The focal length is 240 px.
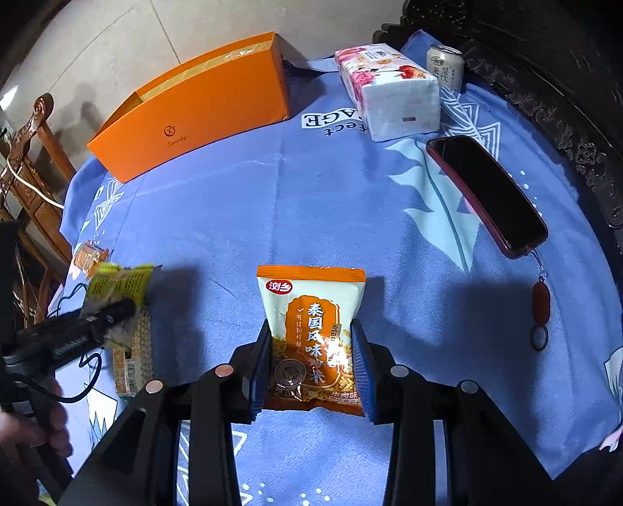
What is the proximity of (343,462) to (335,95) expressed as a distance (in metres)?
0.443

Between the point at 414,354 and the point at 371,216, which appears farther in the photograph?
the point at 371,216

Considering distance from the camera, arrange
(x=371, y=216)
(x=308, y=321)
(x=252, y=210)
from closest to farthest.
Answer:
(x=308, y=321) → (x=371, y=216) → (x=252, y=210)

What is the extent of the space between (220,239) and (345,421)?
19.2 centimetres

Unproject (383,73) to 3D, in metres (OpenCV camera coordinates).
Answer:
(0.072, -0.195, 0.179)

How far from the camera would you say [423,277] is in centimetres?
16.7

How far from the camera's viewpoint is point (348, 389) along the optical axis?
0.327ft

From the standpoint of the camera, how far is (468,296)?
156 millimetres

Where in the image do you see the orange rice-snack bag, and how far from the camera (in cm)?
[311,334], 11.1 cm

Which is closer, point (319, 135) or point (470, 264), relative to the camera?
point (470, 264)

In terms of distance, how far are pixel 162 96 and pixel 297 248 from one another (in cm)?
28.2

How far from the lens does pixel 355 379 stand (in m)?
0.093

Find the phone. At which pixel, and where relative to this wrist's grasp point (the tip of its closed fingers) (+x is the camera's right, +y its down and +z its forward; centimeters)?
[486,194], offset (17.1, -10.7, 5.6)

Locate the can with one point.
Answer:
(446, 70)

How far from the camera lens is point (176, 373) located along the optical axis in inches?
6.71

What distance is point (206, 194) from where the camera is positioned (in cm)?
25.6

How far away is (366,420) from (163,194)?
1.144ft

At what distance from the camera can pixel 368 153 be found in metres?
0.237

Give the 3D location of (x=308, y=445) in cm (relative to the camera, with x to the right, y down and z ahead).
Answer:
(-0.3, 12.5, 13.2)

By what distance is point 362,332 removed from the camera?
105 millimetres
